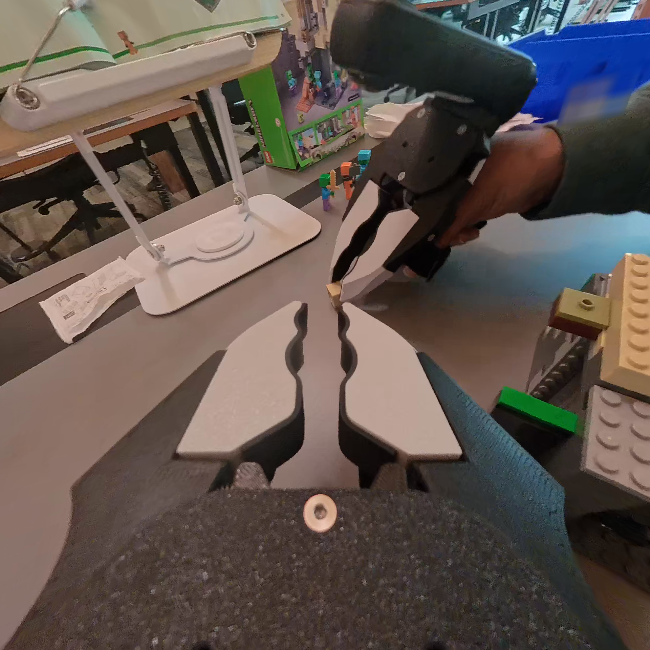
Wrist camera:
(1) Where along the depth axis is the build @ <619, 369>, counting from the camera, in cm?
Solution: Approximately 9.0 centimetres.
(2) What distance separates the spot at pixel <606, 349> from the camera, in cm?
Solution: 10.0 centimetres from the camera.
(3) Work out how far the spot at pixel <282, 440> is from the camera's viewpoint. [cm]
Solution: 6.9 centimetres.
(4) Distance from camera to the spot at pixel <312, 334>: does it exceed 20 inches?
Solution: no
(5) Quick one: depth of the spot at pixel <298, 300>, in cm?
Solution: The camera is 27.0 centimetres from the spot at pixel <298, 300>.
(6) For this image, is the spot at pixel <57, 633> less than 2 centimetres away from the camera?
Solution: no
